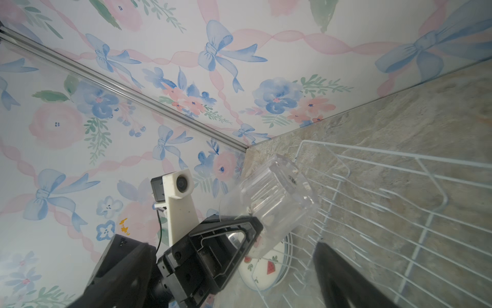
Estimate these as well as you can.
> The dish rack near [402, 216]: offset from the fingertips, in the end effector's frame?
29.3 centimetres to the right, 13.3 centimetres down, 15.3 centimetres forward.
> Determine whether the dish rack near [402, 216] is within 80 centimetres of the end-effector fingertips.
Yes.
